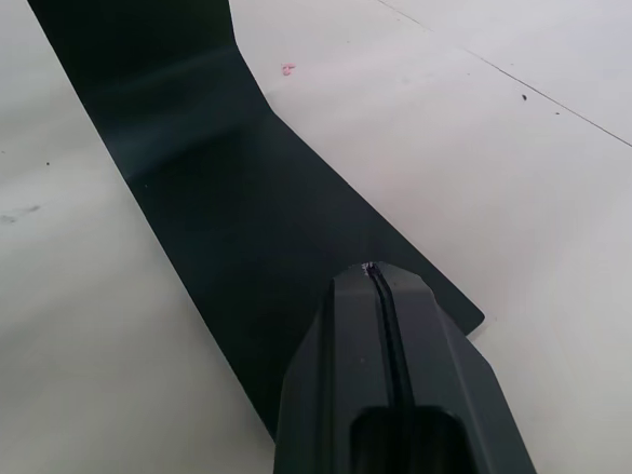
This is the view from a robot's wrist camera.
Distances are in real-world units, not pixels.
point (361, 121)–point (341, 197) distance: 5 cm
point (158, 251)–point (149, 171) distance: 3 cm
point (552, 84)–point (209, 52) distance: 15 cm
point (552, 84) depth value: 18 cm
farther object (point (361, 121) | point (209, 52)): point (361, 121)
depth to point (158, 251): 12 cm
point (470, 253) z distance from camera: 13 cm
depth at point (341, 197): 13 cm
